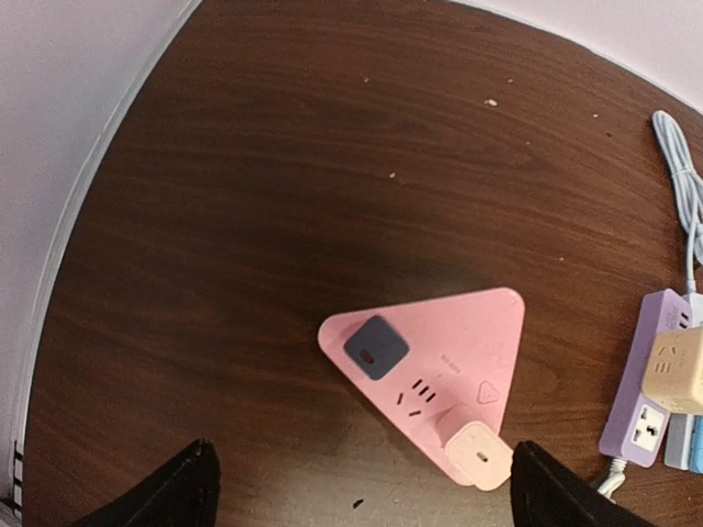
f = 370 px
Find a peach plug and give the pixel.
[478, 455]
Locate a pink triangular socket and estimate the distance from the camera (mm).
[434, 362], 224 millimetres
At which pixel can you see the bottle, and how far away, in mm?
There isn't a bottle in this view.
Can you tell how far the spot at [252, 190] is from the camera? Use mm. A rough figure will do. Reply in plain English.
Depth: 287 millimetres.
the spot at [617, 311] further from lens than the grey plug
Yep
